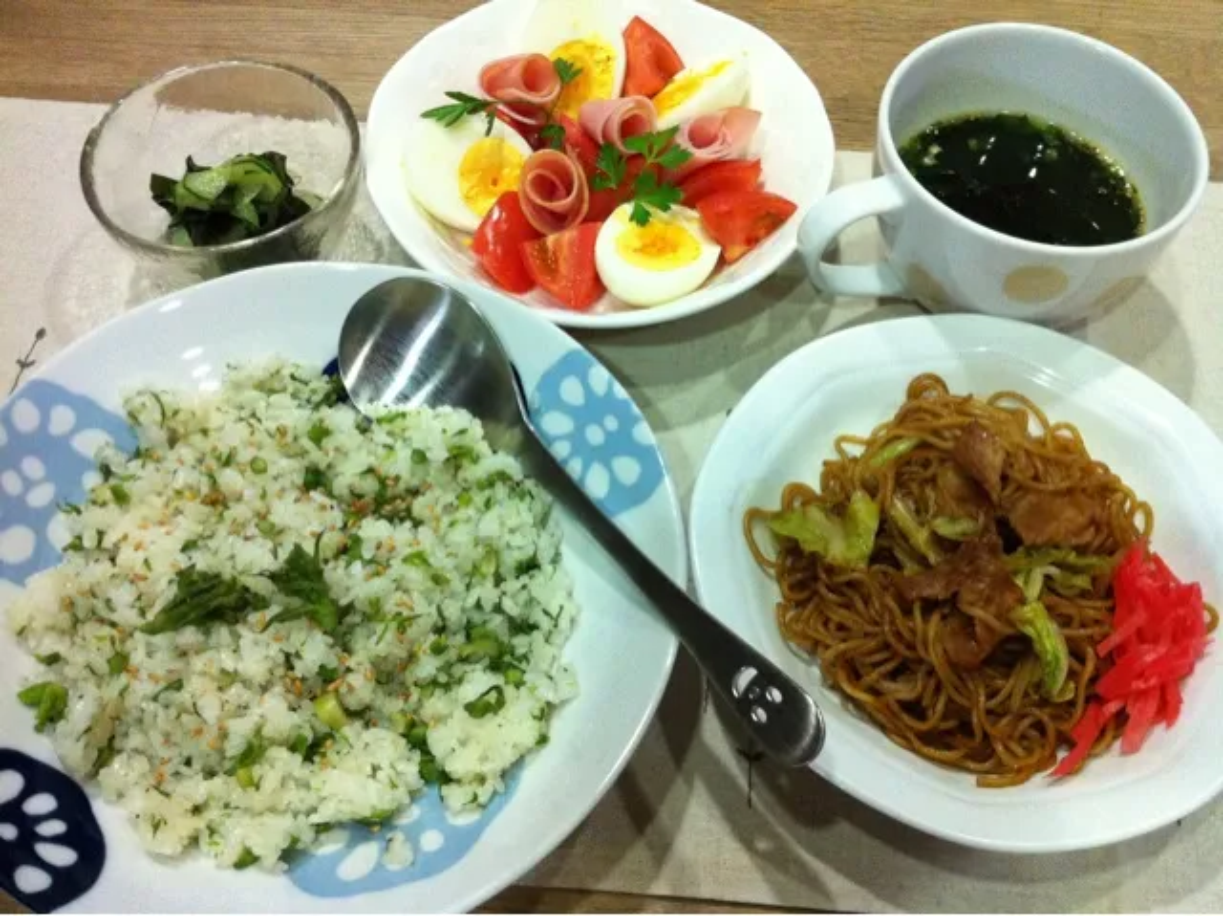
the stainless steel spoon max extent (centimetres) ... 19.3
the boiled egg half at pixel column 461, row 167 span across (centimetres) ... 4.4
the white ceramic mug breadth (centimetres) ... 9.7
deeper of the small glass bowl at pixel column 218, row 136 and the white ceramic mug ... small glass bowl
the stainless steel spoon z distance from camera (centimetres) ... 43.1
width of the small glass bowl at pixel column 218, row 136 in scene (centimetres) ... 9.9
